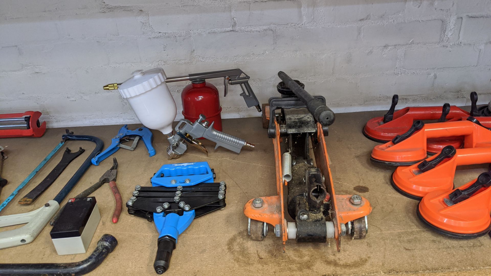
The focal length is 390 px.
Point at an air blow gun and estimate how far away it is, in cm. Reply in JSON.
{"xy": [227, 80], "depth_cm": 86.4}
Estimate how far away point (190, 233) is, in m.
0.660
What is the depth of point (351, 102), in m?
1.040
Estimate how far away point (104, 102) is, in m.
1.033
